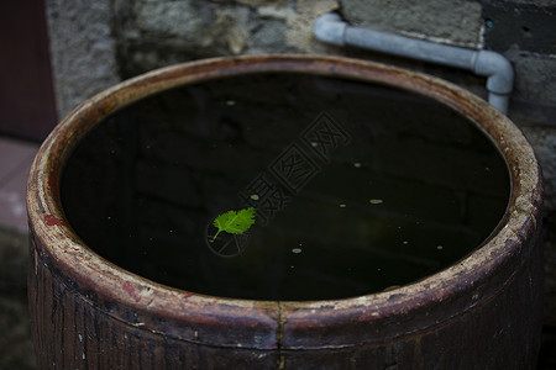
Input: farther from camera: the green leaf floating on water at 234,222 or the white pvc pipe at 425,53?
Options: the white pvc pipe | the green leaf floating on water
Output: the white pvc pipe
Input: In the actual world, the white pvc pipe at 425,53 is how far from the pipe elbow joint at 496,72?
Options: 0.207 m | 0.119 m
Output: 0.119 m
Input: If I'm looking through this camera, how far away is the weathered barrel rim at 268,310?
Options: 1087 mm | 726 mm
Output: 1087 mm
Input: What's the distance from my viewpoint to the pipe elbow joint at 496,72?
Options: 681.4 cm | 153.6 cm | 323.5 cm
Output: 153.6 cm
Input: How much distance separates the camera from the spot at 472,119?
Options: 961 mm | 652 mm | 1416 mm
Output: 1416 mm
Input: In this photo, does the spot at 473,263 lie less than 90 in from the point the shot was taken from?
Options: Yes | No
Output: Yes
